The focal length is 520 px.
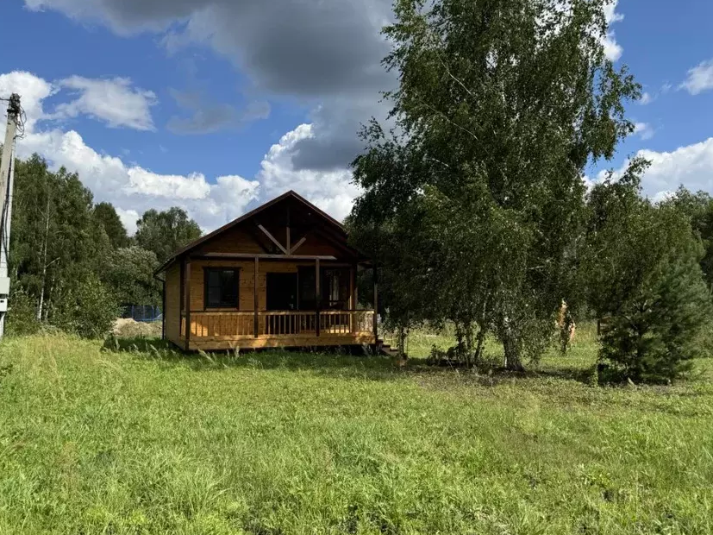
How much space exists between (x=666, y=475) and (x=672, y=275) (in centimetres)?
692

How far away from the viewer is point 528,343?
11272mm

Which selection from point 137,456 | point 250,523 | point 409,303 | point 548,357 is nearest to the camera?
point 250,523

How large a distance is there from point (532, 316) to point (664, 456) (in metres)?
6.33

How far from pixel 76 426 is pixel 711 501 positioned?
20.0 feet

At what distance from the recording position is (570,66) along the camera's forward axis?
38.3 feet

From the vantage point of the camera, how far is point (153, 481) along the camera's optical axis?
13.6 ft

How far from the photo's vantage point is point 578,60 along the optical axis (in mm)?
11792

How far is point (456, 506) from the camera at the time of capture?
387 centimetres

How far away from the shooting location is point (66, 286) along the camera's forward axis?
2789cm

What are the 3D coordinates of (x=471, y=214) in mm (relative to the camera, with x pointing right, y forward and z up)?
(2321, 10554, 1067)

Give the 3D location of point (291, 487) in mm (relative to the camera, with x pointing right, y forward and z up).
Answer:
(-504, 4046, -1714)

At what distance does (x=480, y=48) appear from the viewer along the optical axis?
11.9 metres

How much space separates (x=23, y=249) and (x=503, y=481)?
33.9m

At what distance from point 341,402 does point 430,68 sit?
25.3 feet

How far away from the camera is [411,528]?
11.6 ft

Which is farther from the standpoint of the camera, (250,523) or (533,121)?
(533,121)

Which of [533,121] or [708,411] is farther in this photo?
[533,121]

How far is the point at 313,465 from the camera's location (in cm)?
465

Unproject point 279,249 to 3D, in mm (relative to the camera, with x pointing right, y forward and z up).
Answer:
(-2372, 16213, 540)

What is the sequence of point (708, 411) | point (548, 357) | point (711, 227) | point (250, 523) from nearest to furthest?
point (250, 523) < point (708, 411) < point (548, 357) < point (711, 227)

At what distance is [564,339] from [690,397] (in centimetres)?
348

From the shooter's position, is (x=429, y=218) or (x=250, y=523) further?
(x=429, y=218)
